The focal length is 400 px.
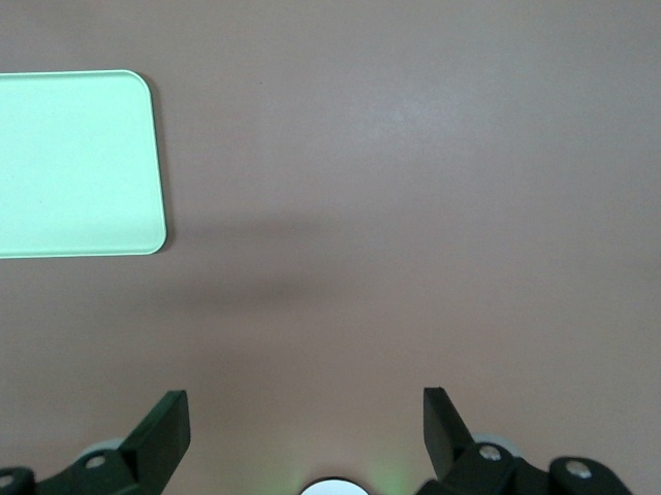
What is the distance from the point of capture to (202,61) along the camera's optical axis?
558mm

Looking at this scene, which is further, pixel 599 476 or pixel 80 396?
pixel 80 396

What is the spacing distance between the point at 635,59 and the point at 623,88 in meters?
0.039

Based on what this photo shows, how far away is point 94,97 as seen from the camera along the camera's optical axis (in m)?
0.568

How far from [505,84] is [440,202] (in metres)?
0.186

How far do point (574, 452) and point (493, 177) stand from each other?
1.624ft

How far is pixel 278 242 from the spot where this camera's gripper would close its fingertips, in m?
0.458

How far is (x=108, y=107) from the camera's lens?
571mm

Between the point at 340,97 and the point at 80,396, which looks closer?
the point at 340,97

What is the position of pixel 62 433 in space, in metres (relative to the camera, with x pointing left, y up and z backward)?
(0.471, -0.322, -0.689)

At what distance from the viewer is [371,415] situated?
2.195 feet

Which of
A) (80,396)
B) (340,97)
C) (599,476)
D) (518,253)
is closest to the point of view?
(599,476)

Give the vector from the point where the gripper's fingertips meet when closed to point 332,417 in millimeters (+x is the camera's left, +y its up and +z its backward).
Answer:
(-9, -224, -507)

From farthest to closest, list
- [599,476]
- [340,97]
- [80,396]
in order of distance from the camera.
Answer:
[80,396] → [340,97] → [599,476]

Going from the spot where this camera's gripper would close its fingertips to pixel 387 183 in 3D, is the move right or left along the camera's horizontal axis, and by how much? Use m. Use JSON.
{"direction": "right", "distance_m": 0.091}

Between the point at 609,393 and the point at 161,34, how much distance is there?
88.4 cm

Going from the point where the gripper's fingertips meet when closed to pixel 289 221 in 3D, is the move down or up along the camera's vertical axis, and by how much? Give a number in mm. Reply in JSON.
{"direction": "up", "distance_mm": 102}

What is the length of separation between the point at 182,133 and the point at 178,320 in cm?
29.1

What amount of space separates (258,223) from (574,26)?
0.518 meters

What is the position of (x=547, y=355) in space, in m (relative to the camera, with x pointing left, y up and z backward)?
(-0.347, -0.171, -0.640)

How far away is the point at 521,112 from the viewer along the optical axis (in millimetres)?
564

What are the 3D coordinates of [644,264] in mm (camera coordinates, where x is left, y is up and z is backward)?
(-477, -24, -605)

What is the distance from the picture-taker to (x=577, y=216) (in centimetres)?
59.2

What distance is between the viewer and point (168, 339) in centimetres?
64.8

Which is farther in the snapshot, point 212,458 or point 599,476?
point 212,458

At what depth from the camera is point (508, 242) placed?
0.603 metres

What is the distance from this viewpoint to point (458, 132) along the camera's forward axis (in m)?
0.571
